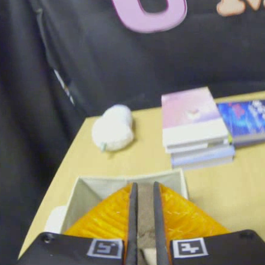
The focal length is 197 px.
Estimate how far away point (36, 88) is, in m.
0.719
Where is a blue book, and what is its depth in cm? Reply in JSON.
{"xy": [262, 119], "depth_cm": 48.7}
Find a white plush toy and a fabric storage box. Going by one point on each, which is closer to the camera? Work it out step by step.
White plush toy: at (113, 127), depth ≈ 57.4 cm
Fabric storage box: at (97, 186), depth ≈ 32.7 cm
Depths: 32.7 < 57.4
Closer: fabric storage box
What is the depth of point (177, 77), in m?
0.815
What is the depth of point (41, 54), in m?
0.730
